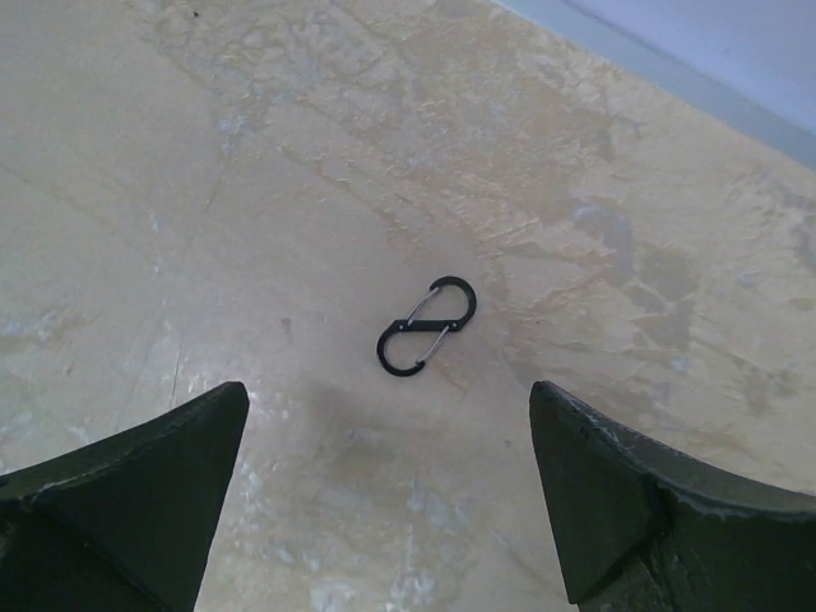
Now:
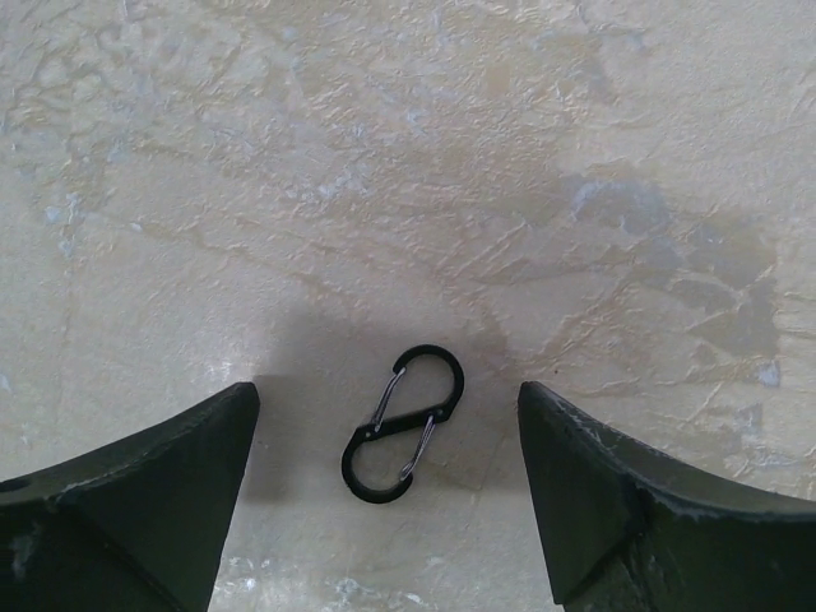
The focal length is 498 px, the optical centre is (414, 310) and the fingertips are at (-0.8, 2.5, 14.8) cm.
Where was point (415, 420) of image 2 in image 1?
[435, 326]
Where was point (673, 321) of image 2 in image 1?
[623, 311]
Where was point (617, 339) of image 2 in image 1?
[583, 312]
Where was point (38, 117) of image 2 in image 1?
[235, 63]
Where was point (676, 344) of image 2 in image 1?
[621, 327]
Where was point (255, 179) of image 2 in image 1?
[368, 141]
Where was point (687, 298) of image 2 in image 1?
[635, 298]
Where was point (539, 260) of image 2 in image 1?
[543, 246]
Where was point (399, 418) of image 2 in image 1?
[425, 322]
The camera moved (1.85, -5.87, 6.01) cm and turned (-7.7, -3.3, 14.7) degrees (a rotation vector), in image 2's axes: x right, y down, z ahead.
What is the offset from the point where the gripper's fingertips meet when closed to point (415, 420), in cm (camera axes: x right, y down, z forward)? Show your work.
Match in image 1: (435, 326)
Lens distortion: small
Corrected for the turn = (435, 326) rotated by (7.7, 3.3, -14.7) degrees = (459, 250)
Parallax in y = 250 - 420 = -170 px
Pixels from centre = 250 - 310 = -60 px
Depth = (focal length * move down - pixels from centre * move ahead) / parallax = (498 * (-5.87) - (-60) * 6.01) / (-170) = (-2923.26 - (-360.6)) / (-170) = -2562.66 / (-170) = 15.1 cm
Right of the camera = (x - centre x) * depth / focal length = (415 - 414) * 15.1 / 498 = 0.0 cm
Down from the camera = (y - centre y) * depth / focal length = (420 - 310) * 15.1 / 498 = 3.3 cm
From the fingertips = (right, down, depth) - fingertips = (0.0, 3.3, 15.1) - (-0.8, 2.5, 14.8) = (0.8, 0.8, 0.3) cm
Is that point where the fingertips would close? yes
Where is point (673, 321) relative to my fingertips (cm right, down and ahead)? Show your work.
Match in image 1: (623, 311)
Lens distortion: small
Corrected for the turn = (623, 311) rotated by (7.7, 3.3, -14.7) degrees = (645, 184)
Parallax in y = 184 - 321 = -137 px
Pixels from centre = 184 - 310 = -126 px
Depth = (focal length * move down - pixels from centre * move ahead) / parallax = (498 * (-5.87) - (-126) * 6.01) / (-137) = (-2923.26 - (-757.26)) / (-137) = -2166 / (-137) = 15.8 cm
Right of the camera = (x - centre x) * depth / focal length = (673 - 414) * 15.8 / 498 = 8.2 cm
Down from the camera = (y - centre y) * depth / focal length = (321 - 310) * 15.8 / 498 = 0.3 cm
From the fingertips = (right, down, depth) - fingertips = (8.2, 0.3, 15.8) - (-0.8, 2.5, 14.8) = (9.0, -2.2, 1.0) cm
Is that point where the fingertips would close? no
